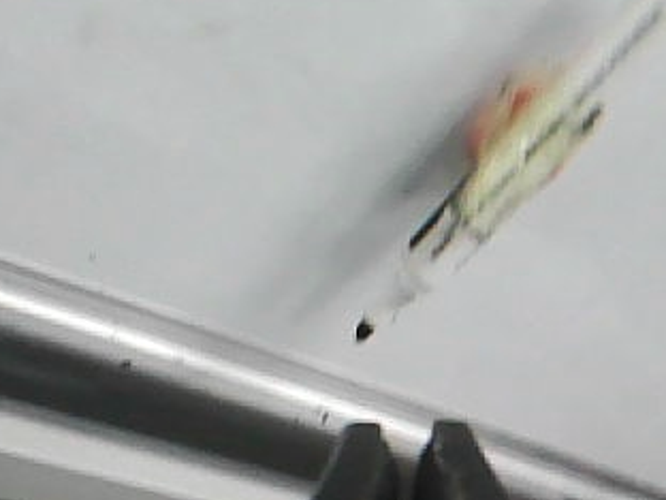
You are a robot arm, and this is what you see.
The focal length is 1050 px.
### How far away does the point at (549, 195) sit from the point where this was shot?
0.289 metres

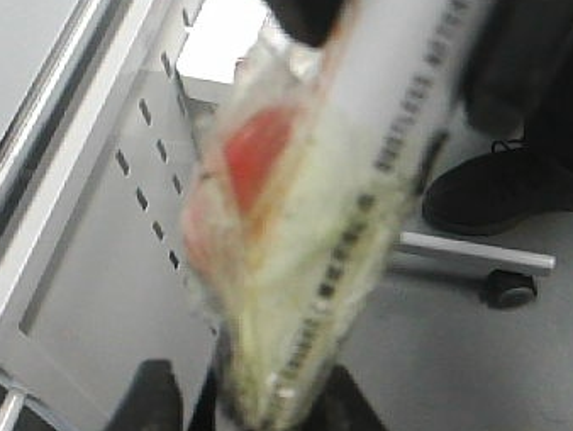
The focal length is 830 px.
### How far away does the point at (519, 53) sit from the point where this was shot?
0.075 metres

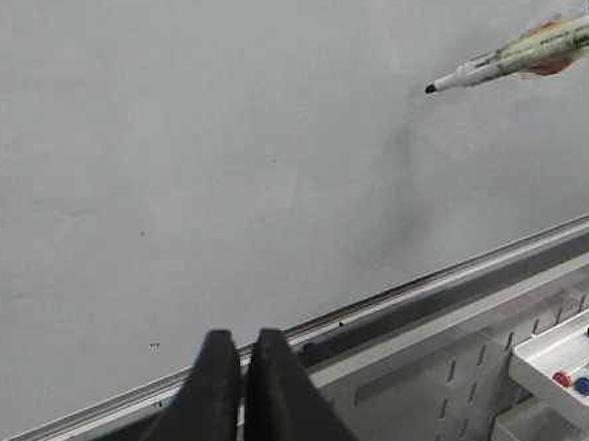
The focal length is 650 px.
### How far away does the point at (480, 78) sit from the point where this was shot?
0.369 metres

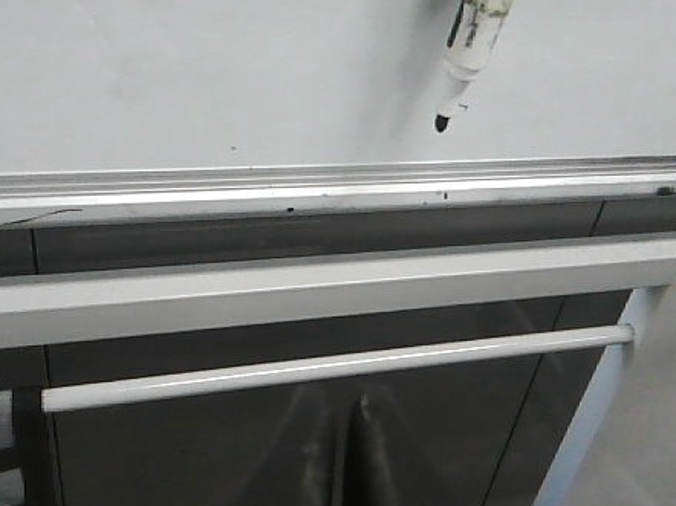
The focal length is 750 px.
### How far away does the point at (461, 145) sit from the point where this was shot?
0.289 metres

